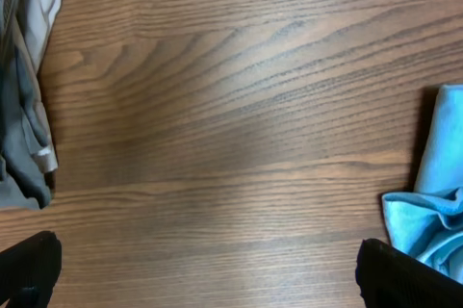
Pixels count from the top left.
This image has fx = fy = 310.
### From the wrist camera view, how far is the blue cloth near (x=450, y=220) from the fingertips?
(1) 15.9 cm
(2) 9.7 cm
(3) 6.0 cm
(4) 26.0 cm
4

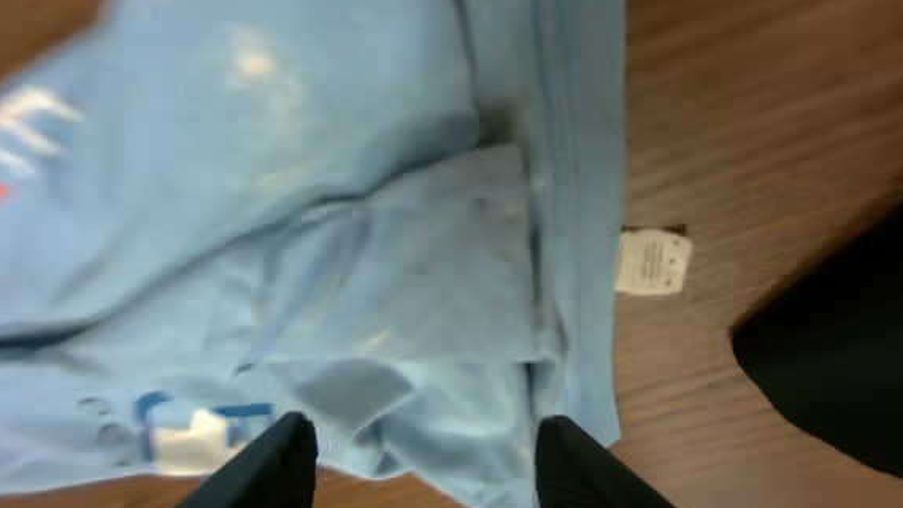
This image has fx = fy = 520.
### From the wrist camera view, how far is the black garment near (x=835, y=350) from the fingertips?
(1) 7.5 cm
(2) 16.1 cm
2

